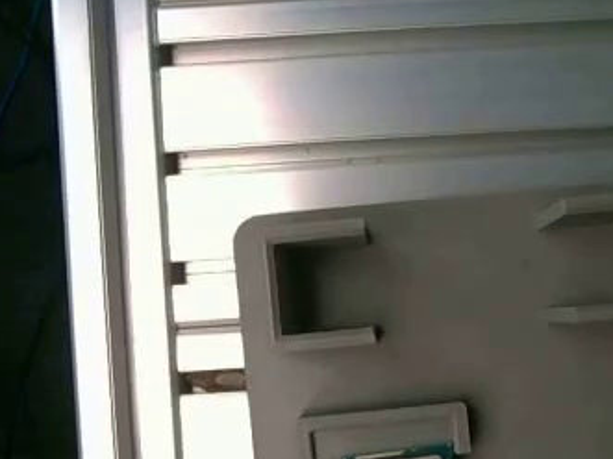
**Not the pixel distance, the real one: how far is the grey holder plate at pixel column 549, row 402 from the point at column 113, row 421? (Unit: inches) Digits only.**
6.1

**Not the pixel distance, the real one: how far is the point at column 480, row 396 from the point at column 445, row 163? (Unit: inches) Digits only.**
3.3

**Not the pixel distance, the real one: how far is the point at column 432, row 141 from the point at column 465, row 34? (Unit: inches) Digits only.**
1.6

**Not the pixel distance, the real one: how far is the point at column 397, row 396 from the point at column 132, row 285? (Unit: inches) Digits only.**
4.1

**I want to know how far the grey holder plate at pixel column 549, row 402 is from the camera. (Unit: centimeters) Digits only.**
24.6

